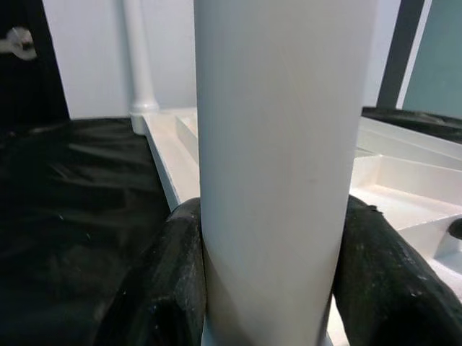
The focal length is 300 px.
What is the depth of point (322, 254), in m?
0.070
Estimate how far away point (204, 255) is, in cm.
7.5
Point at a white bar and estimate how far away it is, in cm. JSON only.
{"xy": [283, 64], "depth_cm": 5.7}
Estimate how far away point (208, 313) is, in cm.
7.9
